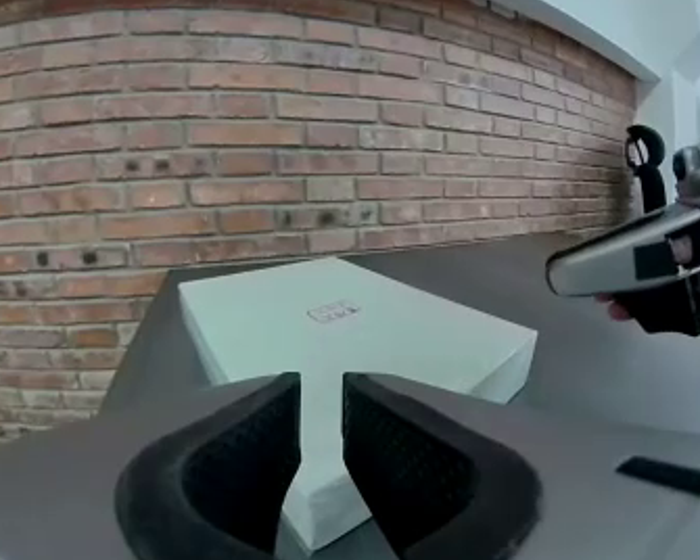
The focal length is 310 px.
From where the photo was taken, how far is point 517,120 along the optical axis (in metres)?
0.801

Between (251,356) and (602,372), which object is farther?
(602,372)

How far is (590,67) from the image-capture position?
87.3 cm

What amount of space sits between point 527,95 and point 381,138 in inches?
21.44

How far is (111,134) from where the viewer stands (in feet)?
1.513

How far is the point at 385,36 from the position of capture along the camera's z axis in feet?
1.929

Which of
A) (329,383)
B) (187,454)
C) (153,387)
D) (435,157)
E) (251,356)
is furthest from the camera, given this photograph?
(435,157)

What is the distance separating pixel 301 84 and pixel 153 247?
0.458 m

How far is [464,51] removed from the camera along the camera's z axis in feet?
2.204

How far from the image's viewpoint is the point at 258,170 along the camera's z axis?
592 millimetres

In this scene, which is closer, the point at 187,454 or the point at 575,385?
the point at 187,454

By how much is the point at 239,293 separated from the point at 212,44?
507 mm

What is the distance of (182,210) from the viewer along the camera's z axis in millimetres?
562

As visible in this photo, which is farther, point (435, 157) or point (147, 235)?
point (435, 157)

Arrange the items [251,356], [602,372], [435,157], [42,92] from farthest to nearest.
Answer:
[435,157], [42,92], [602,372], [251,356]

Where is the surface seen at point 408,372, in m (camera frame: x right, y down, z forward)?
(0.041, 0.066, 0.224)

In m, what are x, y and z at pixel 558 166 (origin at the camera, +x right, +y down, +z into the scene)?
(0.722, -0.360, 0.926)

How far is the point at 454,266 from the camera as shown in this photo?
0.659 m

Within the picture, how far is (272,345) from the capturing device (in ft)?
0.835

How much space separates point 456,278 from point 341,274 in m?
0.277

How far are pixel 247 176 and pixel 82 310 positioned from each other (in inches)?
18.07

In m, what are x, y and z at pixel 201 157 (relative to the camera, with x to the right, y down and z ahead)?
(-0.291, -0.233, 0.542)

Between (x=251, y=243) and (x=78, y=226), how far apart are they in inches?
14.20
